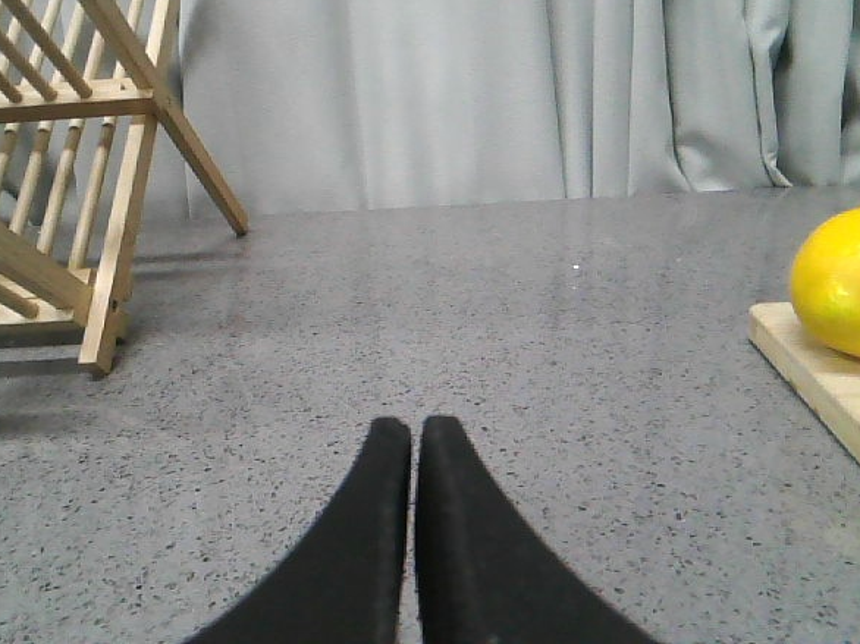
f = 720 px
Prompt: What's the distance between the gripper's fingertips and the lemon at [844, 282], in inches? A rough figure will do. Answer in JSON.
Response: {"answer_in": 10}

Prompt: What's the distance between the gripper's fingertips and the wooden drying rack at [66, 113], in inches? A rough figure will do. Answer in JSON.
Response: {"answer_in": 17}

